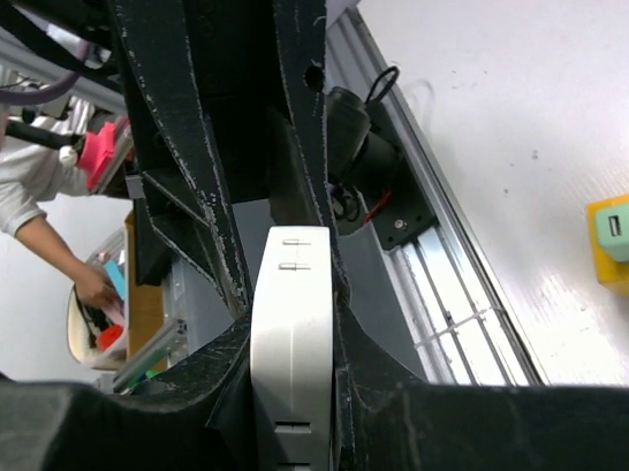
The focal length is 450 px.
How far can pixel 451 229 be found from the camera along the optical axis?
1.495 ft

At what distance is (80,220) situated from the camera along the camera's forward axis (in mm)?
1790

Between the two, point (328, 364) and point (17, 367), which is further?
point (17, 367)

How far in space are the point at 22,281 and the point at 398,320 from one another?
6.298ft

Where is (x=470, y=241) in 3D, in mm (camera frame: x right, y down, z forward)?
(151, 6, 438)

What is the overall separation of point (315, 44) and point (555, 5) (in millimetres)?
402

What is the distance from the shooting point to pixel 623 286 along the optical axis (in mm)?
300

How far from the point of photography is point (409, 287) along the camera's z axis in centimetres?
47.4

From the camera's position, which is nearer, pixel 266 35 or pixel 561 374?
pixel 266 35

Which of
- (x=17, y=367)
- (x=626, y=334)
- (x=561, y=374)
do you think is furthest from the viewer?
(x=17, y=367)

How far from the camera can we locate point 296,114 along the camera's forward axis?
149 mm

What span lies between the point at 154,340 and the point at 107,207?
101.3 cm

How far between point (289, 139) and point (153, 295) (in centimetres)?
94.0

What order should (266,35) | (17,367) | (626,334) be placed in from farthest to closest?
1. (17,367)
2. (626,334)
3. (266,35)

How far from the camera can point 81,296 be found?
1246 millimetres

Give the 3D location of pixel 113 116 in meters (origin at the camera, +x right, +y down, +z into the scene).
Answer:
(-0.589, -0.347, 1.332)

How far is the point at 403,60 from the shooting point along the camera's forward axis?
0.57 m

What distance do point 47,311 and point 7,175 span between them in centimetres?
64.2

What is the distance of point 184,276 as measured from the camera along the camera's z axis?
842 millimetres

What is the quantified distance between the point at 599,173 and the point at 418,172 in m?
0.18

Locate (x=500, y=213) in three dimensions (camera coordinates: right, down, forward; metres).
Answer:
(0.175, -0.020, 0.424)

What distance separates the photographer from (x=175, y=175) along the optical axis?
0.18m

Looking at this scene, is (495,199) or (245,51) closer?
(245,51)
